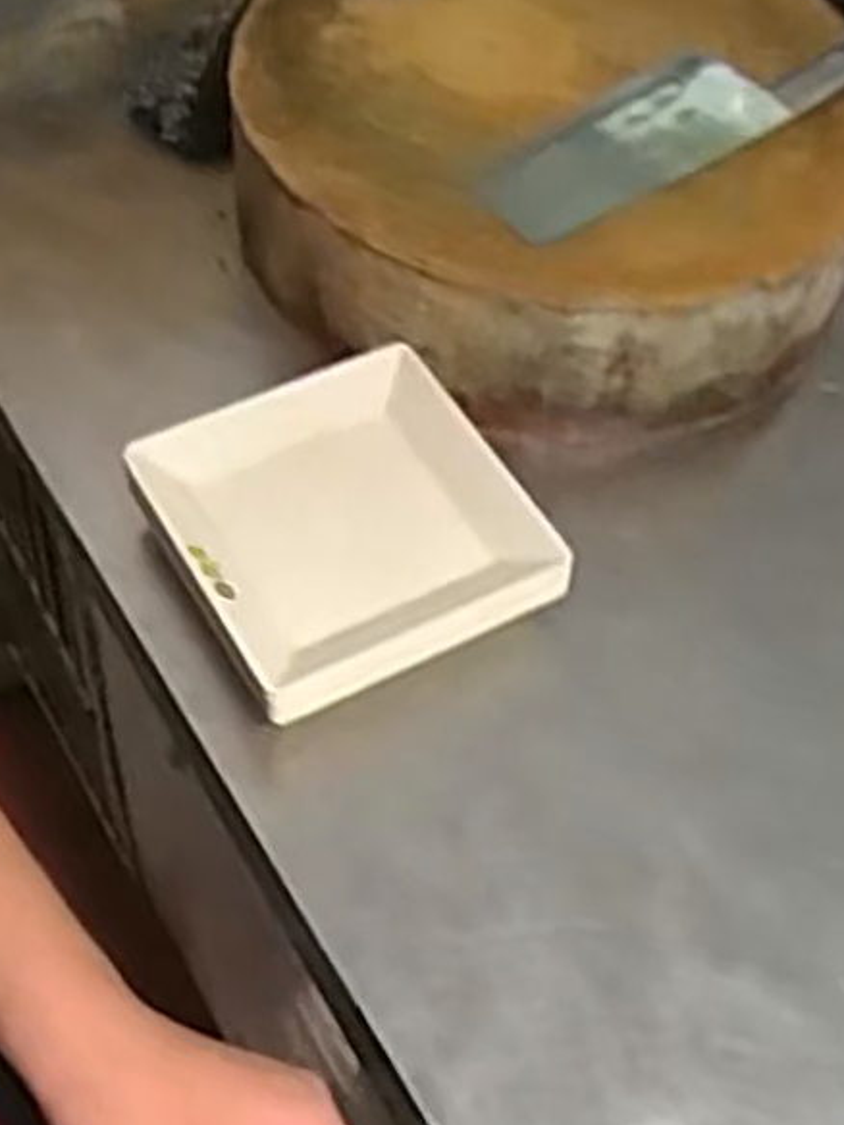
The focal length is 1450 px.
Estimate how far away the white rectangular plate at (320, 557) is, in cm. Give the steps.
Opposite edges: (195, 601), (500, 458)
Real size ≈ 19.1 cm
Apparent size = √((500 − 195)² + (601 − 458)²) = 337 px
Depth = focal length × real size / apparent size = 1450 × 19.1 / 337 = 82.2 cm
